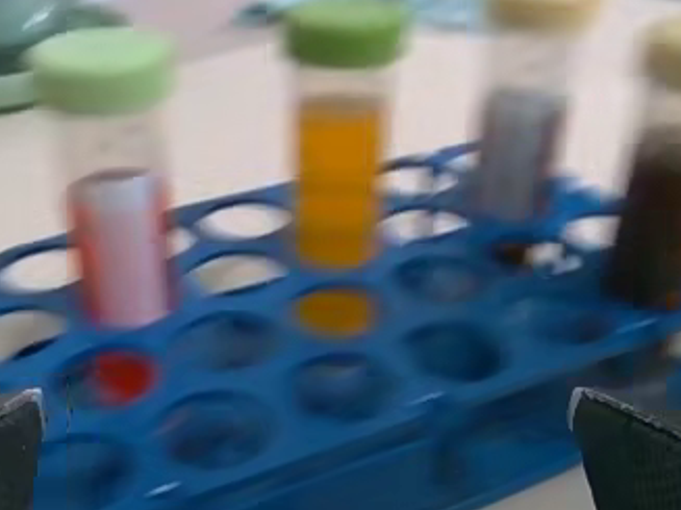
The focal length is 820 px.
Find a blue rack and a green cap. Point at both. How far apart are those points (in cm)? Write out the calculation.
Blue rack: pixel (282, 448), depth ≈ 19.0 cm
Green cap: pixel (92, 71), depth ≈ 19.0 cm
Offset in the image plane ≈ 9.8 cm
Depth offset = 19.0 - 19.0 = 0.0 cm
Total distance = √(offset in the image plane² + depth offset²) = √(9.8² + 0.0²) = 9.8 cm
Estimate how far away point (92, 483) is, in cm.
19.3
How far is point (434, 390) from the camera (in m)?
0.20
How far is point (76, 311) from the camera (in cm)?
23.9
